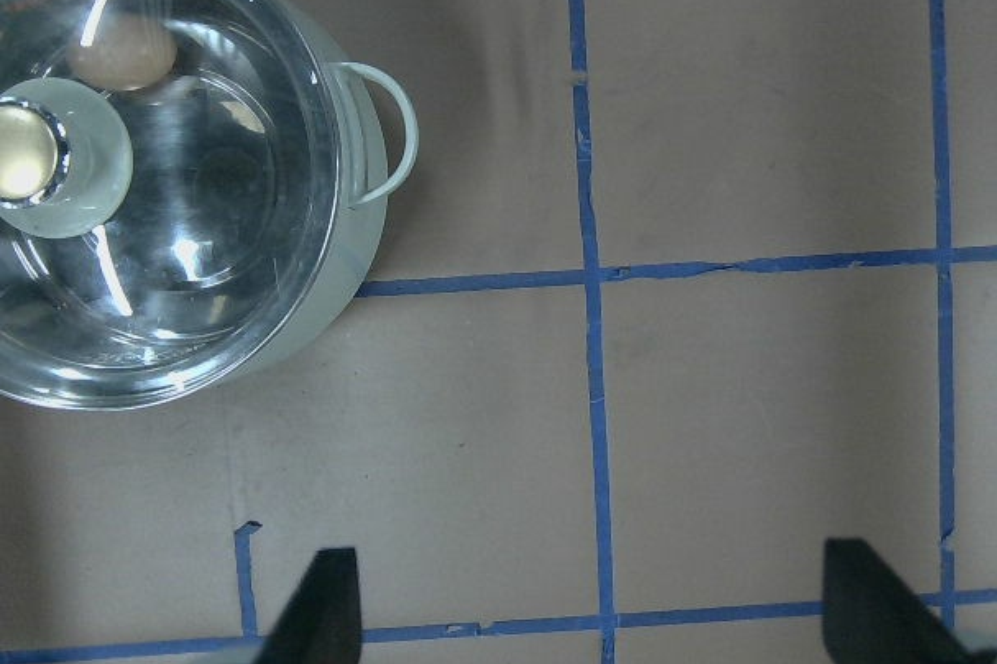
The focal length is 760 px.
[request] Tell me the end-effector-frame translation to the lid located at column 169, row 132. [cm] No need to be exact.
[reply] left 23, then up 12, then forward 31
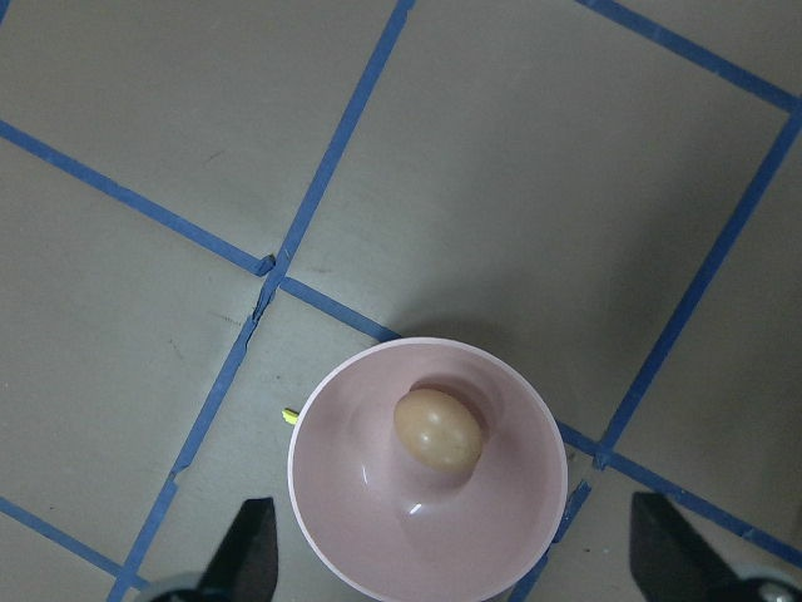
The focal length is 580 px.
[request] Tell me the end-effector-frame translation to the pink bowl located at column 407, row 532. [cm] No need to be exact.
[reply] left 1, then down 11, then forward 19
